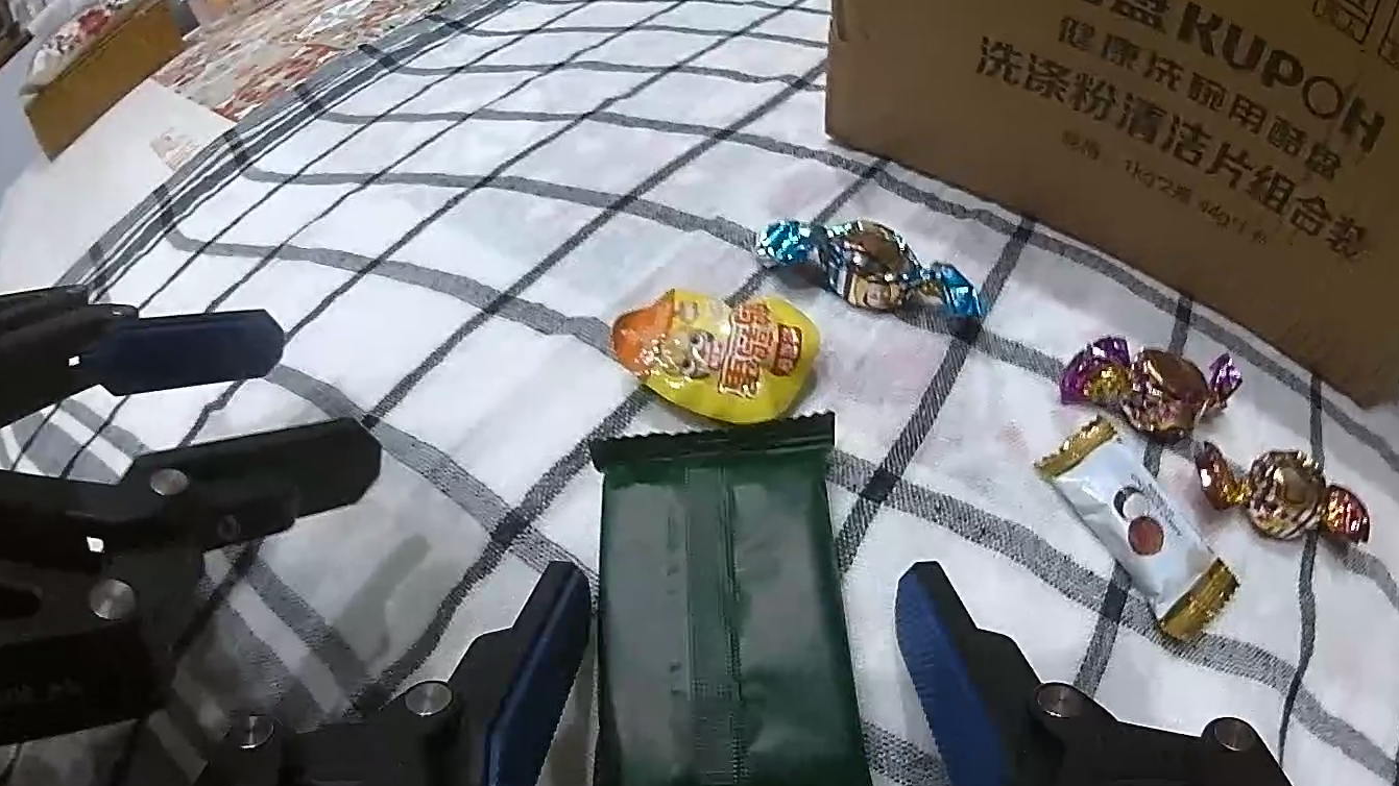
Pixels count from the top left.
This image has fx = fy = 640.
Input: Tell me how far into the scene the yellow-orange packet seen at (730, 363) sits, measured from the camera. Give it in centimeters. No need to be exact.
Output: 15 centimeters from the camera.
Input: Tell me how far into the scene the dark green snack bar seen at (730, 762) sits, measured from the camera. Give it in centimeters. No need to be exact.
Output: 10 centimeters from the camera.
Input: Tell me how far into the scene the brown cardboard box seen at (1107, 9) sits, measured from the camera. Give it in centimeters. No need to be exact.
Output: 13 centimeters from the camera.
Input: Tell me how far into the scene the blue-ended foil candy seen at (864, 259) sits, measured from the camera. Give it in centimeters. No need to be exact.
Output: 17 centimeters from the camera.
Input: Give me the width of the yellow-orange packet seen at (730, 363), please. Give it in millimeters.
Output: I'd put it at 29 millimeters.
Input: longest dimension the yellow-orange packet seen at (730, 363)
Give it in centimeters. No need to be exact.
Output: About 5 centimeters.
